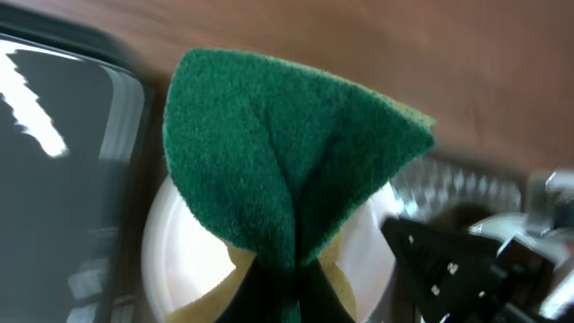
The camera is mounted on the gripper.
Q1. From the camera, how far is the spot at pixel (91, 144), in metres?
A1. 0.183 metres

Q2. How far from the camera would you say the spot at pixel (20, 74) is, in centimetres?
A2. 17.0 centimetres

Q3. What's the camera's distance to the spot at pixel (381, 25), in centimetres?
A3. 25.9 centimetres

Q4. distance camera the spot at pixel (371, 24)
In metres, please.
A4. 0.255 metres

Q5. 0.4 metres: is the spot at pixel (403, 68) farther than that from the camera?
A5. no

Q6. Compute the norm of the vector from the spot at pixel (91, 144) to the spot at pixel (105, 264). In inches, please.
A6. 3.1 inches

